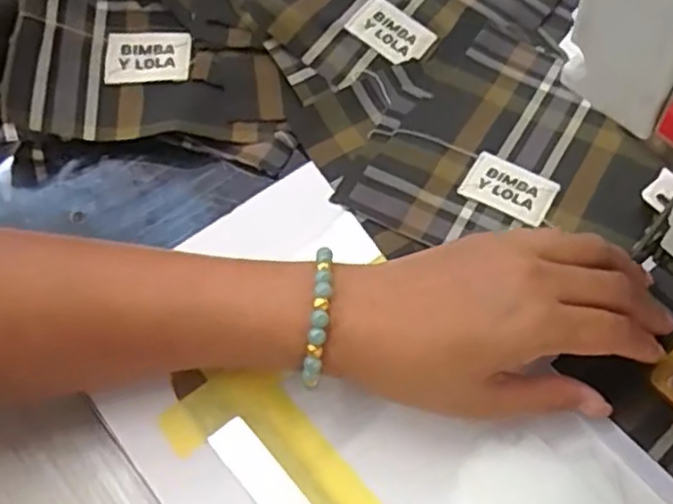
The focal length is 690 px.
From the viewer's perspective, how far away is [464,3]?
46.9cm

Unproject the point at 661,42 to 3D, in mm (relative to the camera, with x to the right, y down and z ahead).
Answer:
(109, -70, 230)

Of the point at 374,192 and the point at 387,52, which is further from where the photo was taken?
the point at 387,52

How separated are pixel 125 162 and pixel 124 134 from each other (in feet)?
0.05

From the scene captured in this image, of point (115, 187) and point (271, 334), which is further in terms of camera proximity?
point (115, 187)

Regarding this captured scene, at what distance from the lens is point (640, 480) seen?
11.81 inches

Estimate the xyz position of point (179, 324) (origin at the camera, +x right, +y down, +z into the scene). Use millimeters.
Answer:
(-66, 31, 301)

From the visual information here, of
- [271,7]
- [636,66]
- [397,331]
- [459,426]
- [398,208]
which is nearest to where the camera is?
[636,66]

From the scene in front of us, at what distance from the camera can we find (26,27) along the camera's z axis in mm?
414

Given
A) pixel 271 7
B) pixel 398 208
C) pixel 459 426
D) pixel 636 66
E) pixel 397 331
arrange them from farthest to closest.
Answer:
pixel 271 7, pixel 398 208, pixel 459 426, pixel 397 331, pixel 636 66

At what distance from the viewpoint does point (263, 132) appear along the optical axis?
16.40 inches

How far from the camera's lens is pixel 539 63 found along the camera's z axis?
450mm

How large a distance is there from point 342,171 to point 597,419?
196 mm

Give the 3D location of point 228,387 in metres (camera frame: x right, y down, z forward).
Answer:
(-0.051, 0.066, 0.335)

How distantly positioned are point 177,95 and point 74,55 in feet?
0.20

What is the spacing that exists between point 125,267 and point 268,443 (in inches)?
4.02

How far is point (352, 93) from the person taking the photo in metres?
0.43

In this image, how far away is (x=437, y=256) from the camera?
0.31 meters

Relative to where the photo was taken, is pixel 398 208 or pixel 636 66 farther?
pixel 398 208

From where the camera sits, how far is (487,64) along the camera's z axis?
447 millimetres

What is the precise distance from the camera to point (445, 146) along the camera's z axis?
15.98 inches

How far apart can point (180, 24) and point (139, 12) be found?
28 mm

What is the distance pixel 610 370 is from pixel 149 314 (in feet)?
0.70
